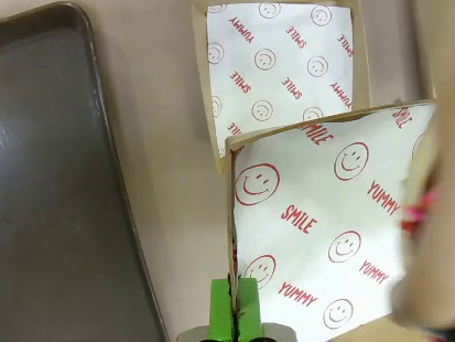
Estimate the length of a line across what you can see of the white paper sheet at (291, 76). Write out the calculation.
Physical size ≈ 12.2 cm
Opposite edges: (210, 80), (351, 74)
Size in the image = √((351 − 210)² + (80 − 74)²) = 141 px
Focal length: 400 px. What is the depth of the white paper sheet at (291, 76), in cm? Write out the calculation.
Distance from the camera = focal length × physical size ÷ size in the image = 400 × 12.2 ÷ 141 = 34.6 cm
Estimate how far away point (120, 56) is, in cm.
32.1
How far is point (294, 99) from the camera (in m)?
0.34
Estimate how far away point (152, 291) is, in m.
0.39
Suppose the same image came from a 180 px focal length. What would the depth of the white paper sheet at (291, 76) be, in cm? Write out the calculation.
Distance from the camera = focal length × physical size ÷ size in the image = 180 × 12.2 ÷ 141 = 15.6 cm
